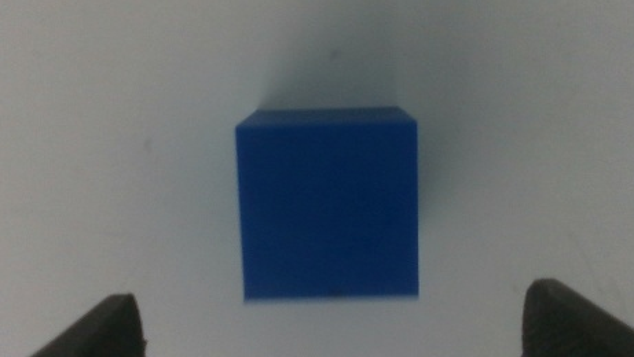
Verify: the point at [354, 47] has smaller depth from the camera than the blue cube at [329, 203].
No.

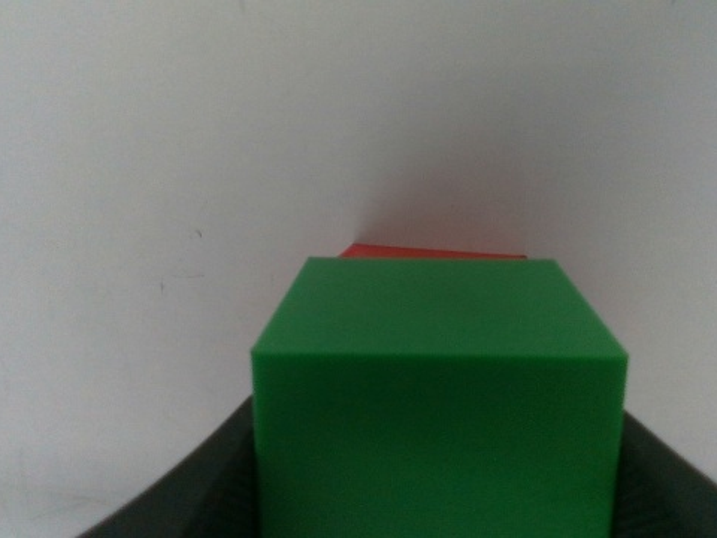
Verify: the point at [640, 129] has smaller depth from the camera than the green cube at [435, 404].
No.

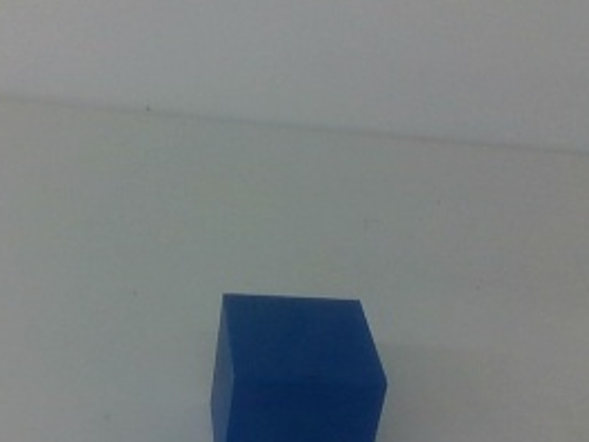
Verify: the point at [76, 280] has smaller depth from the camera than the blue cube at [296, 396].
No.

